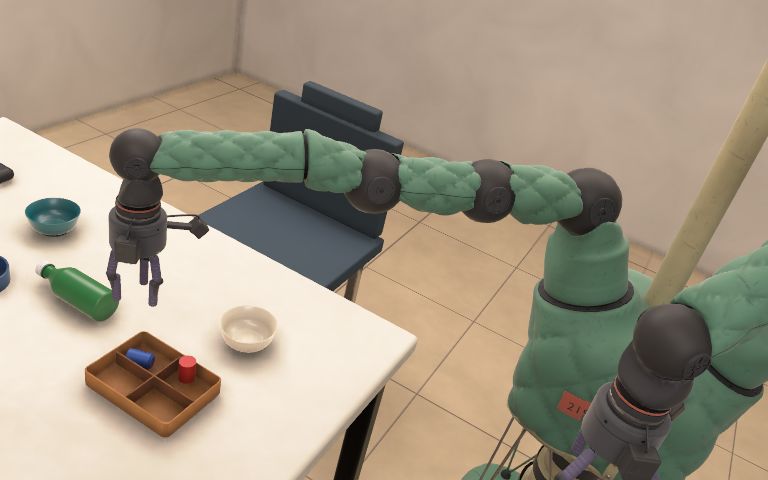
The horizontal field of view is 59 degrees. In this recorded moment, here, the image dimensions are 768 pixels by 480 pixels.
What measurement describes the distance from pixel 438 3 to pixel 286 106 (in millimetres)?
1719

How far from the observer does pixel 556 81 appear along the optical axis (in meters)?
3.361

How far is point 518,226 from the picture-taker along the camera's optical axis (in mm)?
3395

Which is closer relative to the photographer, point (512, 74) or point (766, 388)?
point (766, 388)

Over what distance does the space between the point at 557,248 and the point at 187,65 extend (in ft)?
10.601

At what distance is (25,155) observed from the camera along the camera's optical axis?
1643 mm

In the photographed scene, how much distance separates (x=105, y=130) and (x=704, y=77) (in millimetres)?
2809

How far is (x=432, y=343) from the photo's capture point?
2522 millimetres

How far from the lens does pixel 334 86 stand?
4.004 m

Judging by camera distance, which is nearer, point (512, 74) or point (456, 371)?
point (456, 371)

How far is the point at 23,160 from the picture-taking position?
1.623m

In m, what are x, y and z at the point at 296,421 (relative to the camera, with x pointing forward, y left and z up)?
(1.138, 0.145, -0.302)

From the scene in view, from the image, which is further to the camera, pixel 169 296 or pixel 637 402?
pixel 169 296

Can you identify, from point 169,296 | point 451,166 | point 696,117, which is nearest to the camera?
point 451,166

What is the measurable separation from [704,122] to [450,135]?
1.272 m

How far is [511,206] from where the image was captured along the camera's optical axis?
1.094m

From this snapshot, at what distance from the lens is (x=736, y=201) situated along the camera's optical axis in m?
3.173

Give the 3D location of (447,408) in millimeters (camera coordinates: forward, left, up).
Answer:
(2264, -210, -557)

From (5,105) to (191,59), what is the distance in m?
1.162

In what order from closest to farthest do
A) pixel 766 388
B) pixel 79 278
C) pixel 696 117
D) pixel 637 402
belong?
1. pixel 637 402
2. pixel 79 278
3. pixel 766 388
4. pixel 696 117

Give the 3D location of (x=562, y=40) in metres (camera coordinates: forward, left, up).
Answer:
(3.270, -0.853, 0.953)

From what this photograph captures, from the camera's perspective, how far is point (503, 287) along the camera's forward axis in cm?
292.1

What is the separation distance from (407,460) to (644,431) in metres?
1.420
